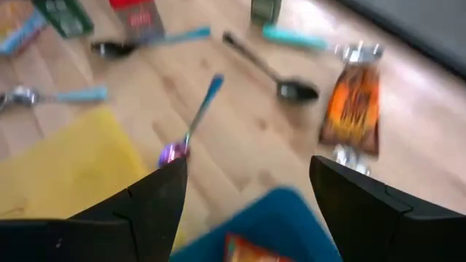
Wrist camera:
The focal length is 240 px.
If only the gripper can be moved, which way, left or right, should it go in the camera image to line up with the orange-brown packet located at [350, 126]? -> Right.
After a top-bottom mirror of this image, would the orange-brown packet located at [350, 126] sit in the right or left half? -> Right.
